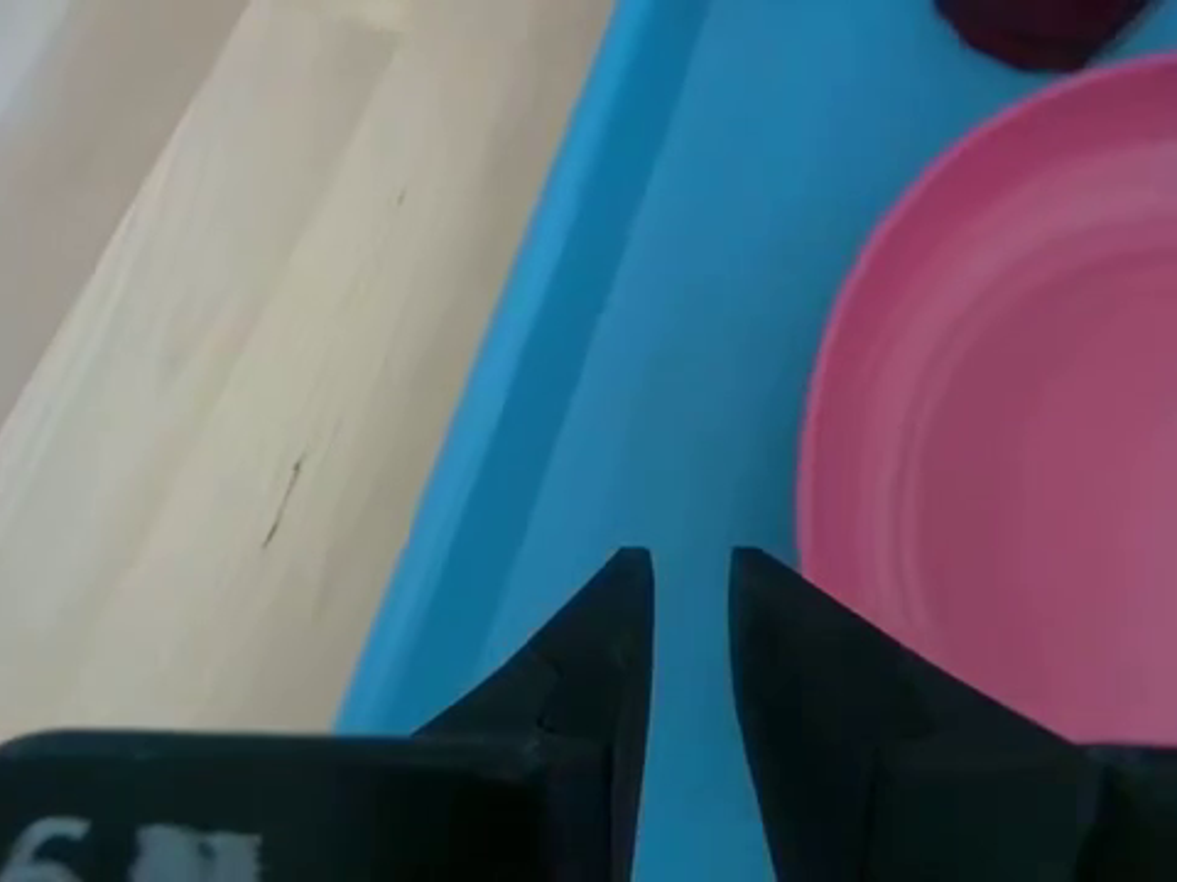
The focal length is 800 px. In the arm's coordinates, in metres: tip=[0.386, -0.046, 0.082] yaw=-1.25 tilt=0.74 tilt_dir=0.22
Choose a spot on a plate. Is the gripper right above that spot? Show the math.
Plate: at (1119, 420)
Spot straight below the gripper: (627, 662)
Offset right in the picture ≈ 0.127 m
Offset up in the picture ≈ 0.060 m
Picture right, in the arm's axes = (cos(yaw), sin(yaw)) = (cos(-1.25), sin(-1.25)) = (0.315, -0.949)
Picture up, in the arm's axes = (-sin(yaw), cos(yaw)) = (0.949, 0.315)
Move = offset right × picture right + offset up × picture up = 0.127 × (0.315, -0.949) + 0.060 × (0.949, 0.315) = (0.097, -0.102) m
Goal = tip + move = (0.386, -0.046) + (0.097, -0.102) = (0.483, -0.148) m
Distance to move = √(0.097² + (-0.102)²) = 0.141 m
Lined up (within 0.02 m)? 0.141 ≥ 0.02, so no
